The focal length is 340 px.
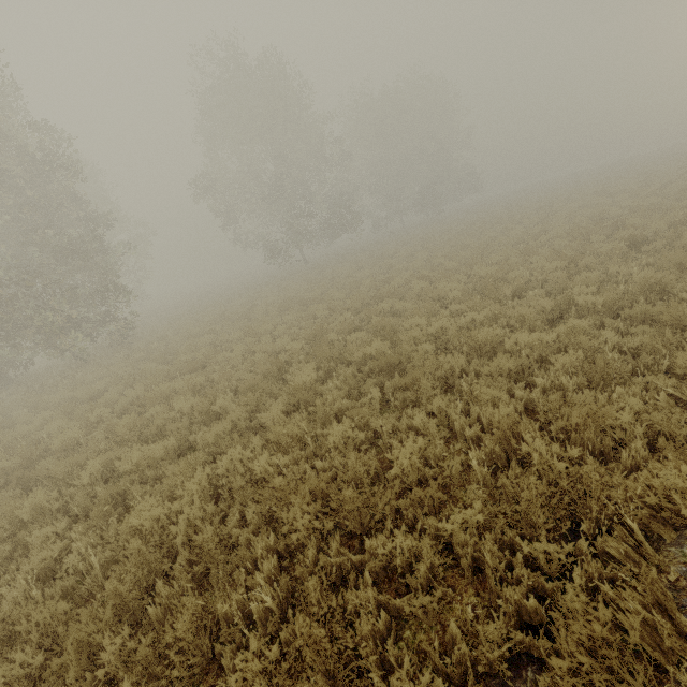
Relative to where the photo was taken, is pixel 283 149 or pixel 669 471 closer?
pixel 669 471

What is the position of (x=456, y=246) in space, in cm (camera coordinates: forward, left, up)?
(1820, -600, 515)

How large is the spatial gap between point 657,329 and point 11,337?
21.7m

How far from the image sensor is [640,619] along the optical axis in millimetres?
2213

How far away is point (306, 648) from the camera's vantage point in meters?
2.56

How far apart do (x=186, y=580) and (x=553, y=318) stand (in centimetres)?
846

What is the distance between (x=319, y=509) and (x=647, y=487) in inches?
128

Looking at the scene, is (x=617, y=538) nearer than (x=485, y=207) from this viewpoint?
Yes

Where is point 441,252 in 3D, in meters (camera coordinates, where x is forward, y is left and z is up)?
(18.73, -5.36, 4.95)

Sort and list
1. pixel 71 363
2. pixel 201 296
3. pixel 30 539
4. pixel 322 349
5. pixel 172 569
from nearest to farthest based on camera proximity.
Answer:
pixel 172 569 < pixel 30 539 < pixel 322 349 < pixel 71 363 < pixel 201 296

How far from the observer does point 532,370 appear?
18.8ft

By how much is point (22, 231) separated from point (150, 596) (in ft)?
62.0

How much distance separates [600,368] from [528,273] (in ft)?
21.0

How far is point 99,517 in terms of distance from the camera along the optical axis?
207 inches

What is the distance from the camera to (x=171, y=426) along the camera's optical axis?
739 centimetres

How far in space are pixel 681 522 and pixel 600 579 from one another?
2.80 ft

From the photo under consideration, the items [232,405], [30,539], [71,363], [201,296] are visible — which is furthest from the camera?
[201,296]

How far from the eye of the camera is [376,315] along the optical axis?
11125 millimetres

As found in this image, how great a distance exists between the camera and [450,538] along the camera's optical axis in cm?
352

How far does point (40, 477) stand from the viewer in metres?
7.42

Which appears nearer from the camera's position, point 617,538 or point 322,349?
point 617,538
